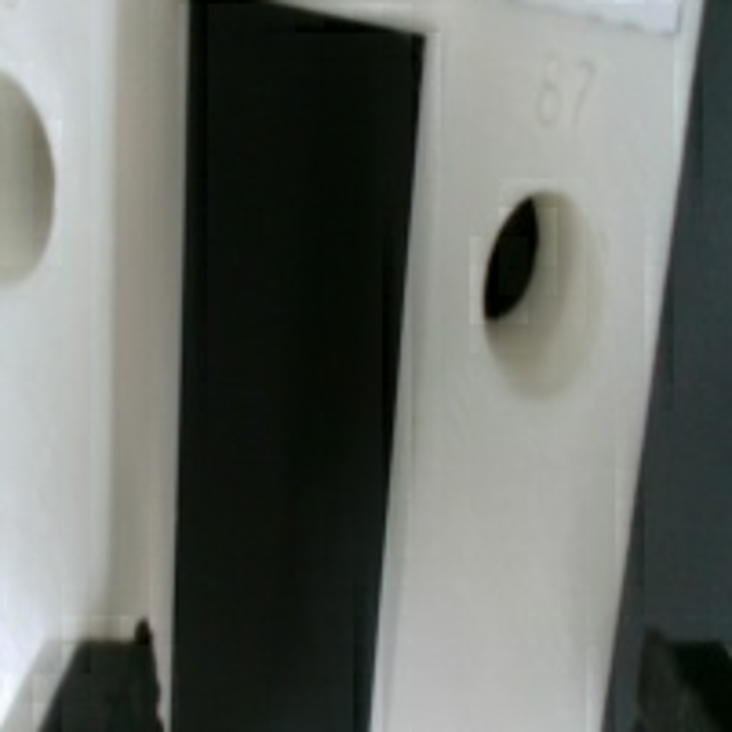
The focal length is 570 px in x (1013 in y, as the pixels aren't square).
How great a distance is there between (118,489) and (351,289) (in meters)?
0.044

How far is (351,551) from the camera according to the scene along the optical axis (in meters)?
0.111

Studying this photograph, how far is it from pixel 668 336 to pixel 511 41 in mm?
55

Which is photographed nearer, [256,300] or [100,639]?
[100,639]

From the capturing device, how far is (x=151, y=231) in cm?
8.7

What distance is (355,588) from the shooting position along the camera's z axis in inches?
4.42

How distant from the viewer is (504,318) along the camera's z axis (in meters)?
0.103

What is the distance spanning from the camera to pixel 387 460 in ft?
0.356

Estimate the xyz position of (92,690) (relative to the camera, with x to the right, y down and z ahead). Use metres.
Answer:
(-0.034, 0.022, 0.070)

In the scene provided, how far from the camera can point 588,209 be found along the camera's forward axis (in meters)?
0.074

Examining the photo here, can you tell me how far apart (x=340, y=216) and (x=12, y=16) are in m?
0.051

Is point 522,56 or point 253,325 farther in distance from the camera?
point 253,325

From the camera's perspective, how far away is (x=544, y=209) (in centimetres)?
9.7

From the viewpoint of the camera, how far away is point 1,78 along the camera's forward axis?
0.072 meters

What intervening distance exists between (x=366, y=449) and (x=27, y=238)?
0.191ft

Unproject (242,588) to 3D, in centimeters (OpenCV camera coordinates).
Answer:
(-2.4, 2.5, 11.2)

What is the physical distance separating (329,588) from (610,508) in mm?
54

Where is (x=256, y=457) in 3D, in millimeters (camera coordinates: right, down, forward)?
(-21, 10, 109)

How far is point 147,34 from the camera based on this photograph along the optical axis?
0.264 feet

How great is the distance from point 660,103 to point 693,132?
0.037m
